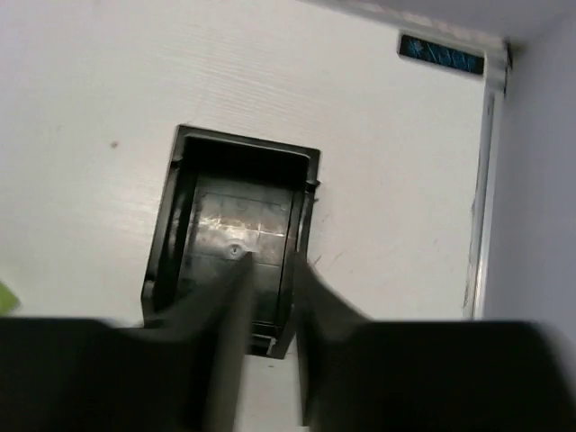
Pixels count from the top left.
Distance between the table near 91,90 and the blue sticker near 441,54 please 40.2 cm
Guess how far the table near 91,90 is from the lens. 36.1 cm
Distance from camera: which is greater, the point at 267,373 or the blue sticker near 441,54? the blue sticker near 441,54
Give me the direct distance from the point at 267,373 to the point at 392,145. 27.6 cm
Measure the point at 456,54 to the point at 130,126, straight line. 39.2 cm
